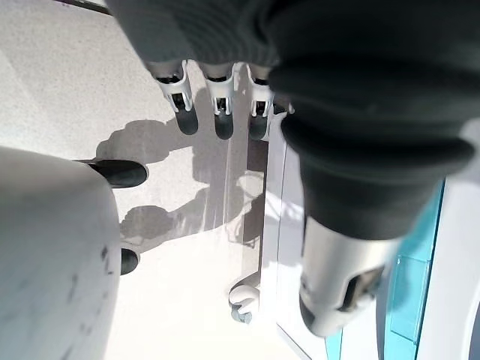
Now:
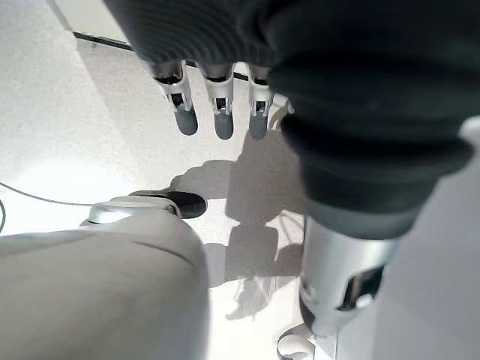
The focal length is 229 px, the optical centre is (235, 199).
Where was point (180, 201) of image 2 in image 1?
[115, 169]
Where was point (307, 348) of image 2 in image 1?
[254, 294]
